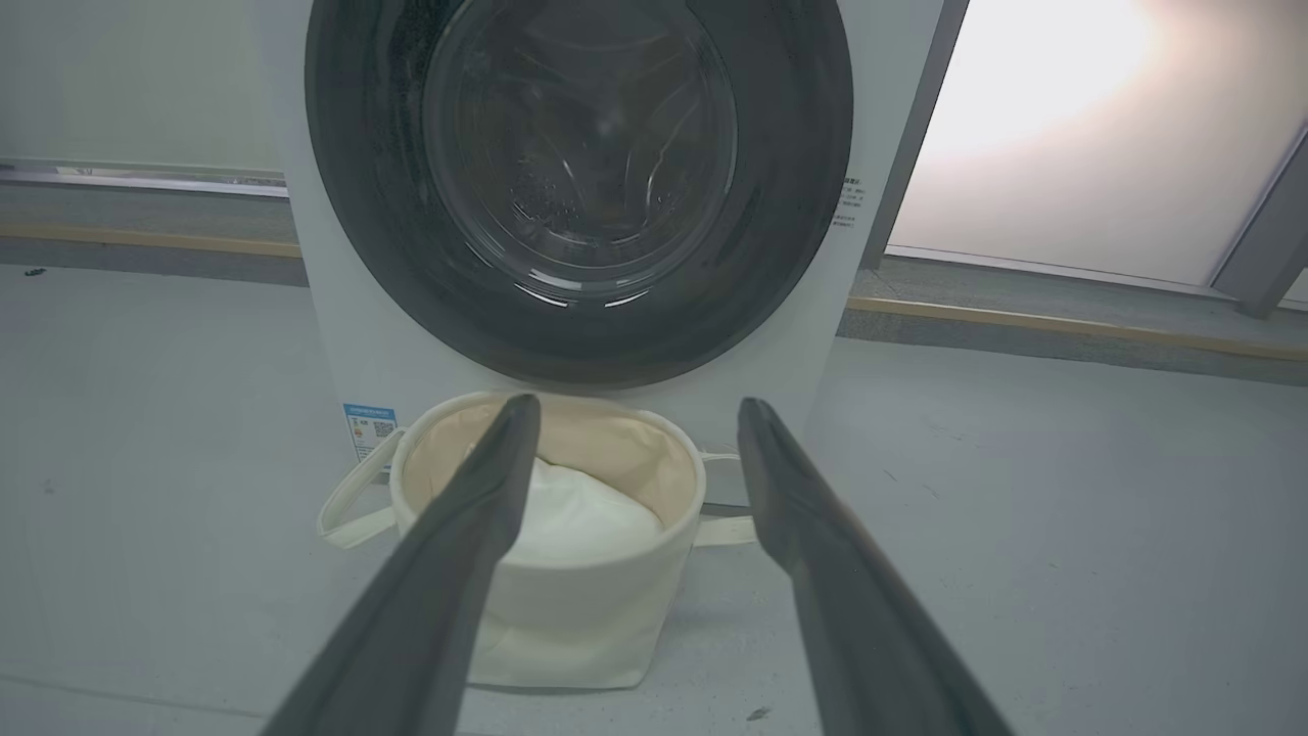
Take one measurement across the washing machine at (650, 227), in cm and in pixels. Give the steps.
Actual span ≈ 60.0 cm
Opposite edges: (296, 227), (869, 227)
Apparent span = 869 - 296 = 573 px
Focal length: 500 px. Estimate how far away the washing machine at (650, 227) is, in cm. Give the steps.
Distance = focal length * actual span / apparent span = 500 * 60.0 / 573 = 52.4 cm
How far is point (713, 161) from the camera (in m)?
0.496
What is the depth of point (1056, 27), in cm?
126.7
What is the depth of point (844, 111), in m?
0.434
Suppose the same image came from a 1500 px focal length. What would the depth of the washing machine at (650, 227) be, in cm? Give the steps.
Distance = focal length * actual span / apparent span = 1500 * 60.0 / 573 = 157.1 cm
